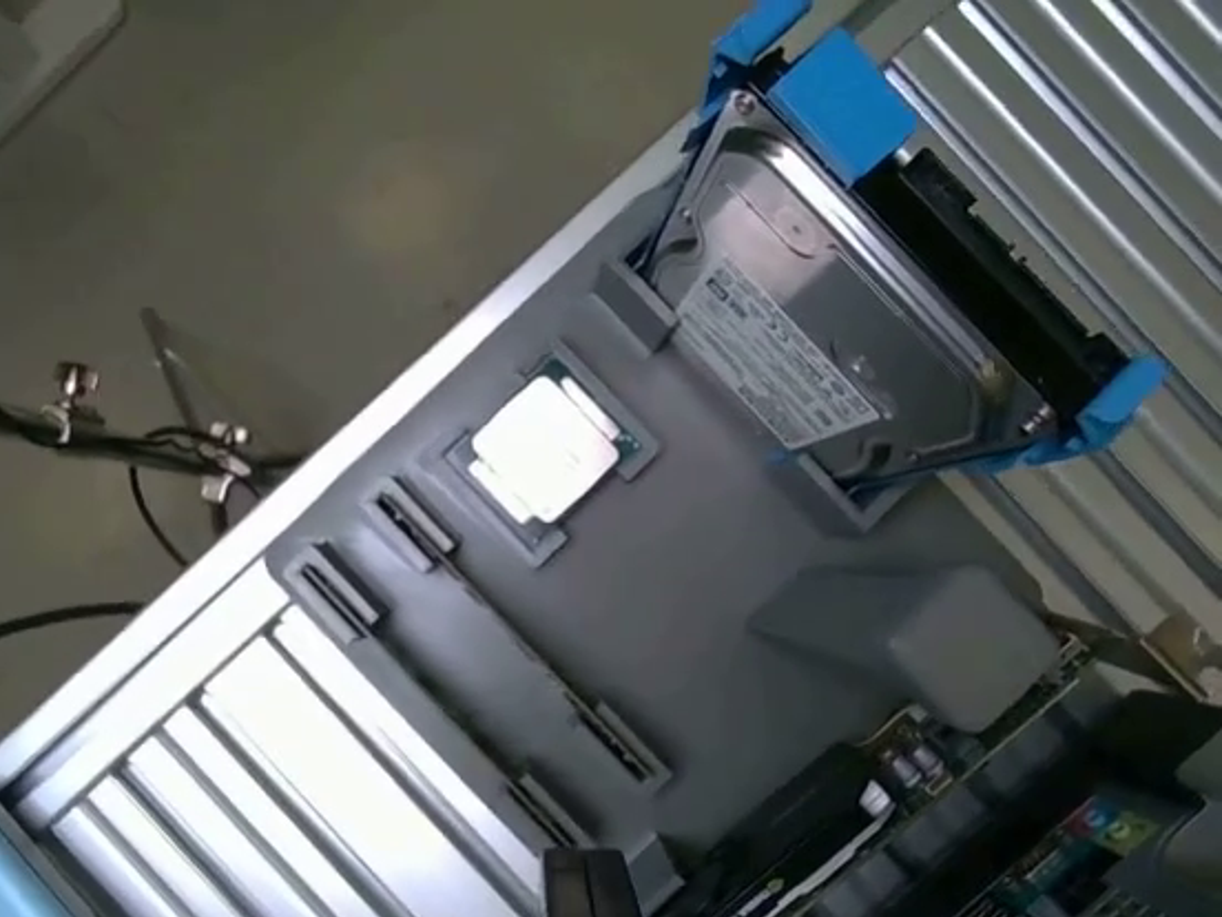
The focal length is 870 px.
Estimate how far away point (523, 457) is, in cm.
31.0
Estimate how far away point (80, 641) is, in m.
1.17
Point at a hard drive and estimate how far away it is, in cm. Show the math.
Pixel: (802, 300)
Endpoints: (685, 189), (953, 463)
Size in the image = √((953 − 685)² + (463 − 189)²) = 383 px
Physical size ≈ 9.8 cm
Distance = focal length × physical size ÷ size in the image = 870 × 9.8 ÷ 383 = 22.3 cm
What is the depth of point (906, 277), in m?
0.18
